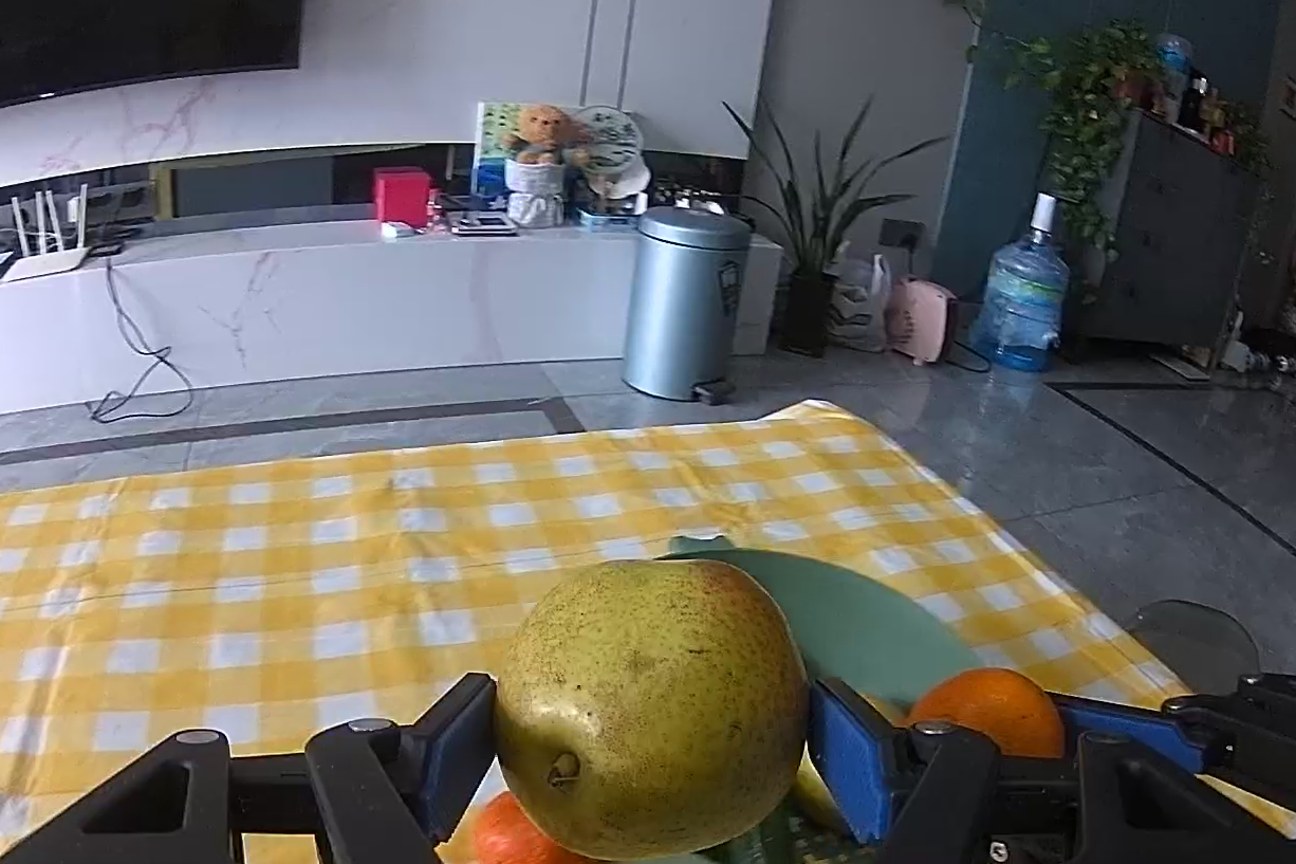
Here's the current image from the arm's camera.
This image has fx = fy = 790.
Can the hand, opened 2.9 cm, get around the yellow-green pear? True or false?
Answer: false
closer to camera: the yellow-green pear or the green bowl?
Answer: the yellow-green pear
